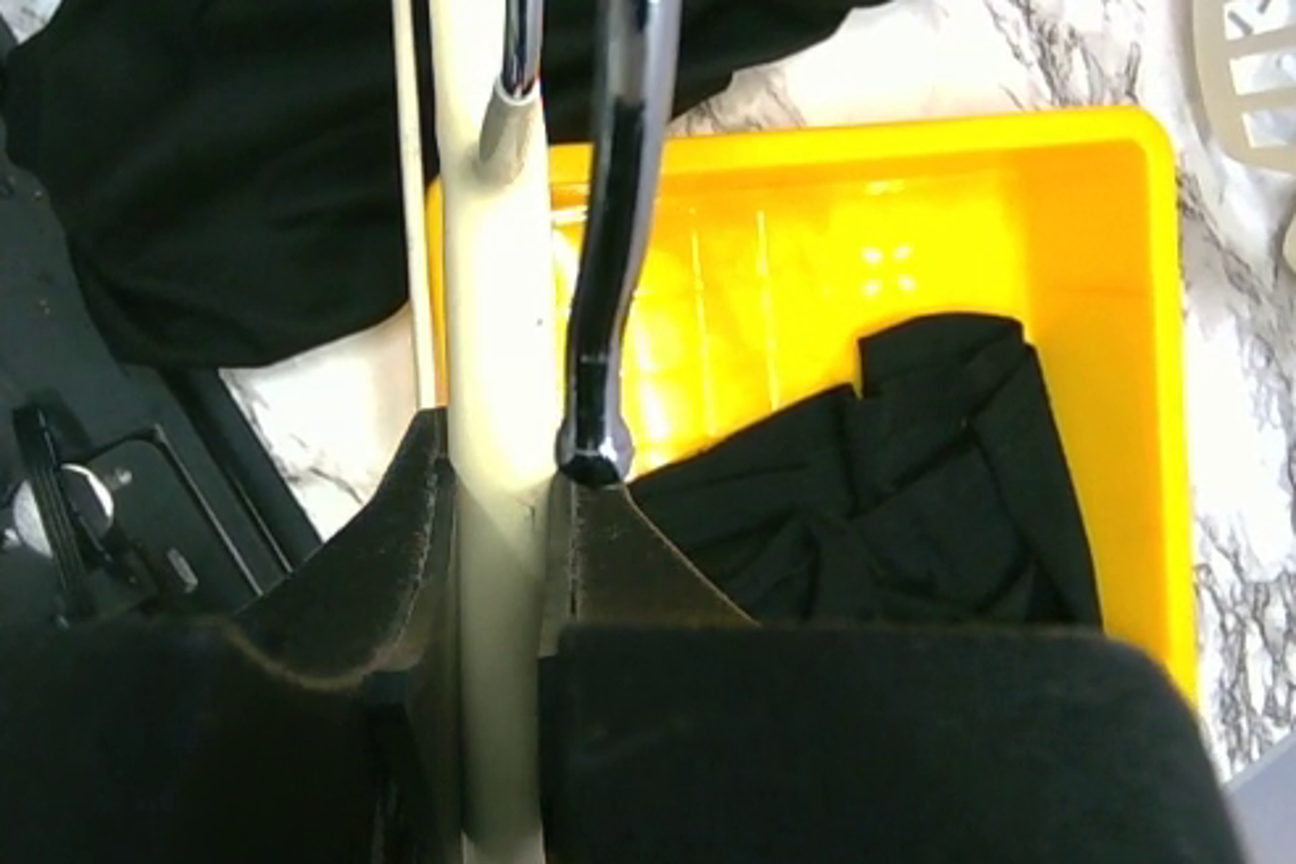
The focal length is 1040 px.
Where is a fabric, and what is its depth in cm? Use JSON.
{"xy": [910, 499], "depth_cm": 37.8}
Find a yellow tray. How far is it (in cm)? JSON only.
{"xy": [804, 241], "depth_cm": 37.8}
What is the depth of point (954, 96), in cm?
39.0
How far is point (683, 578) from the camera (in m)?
0.09
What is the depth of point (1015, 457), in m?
0.38
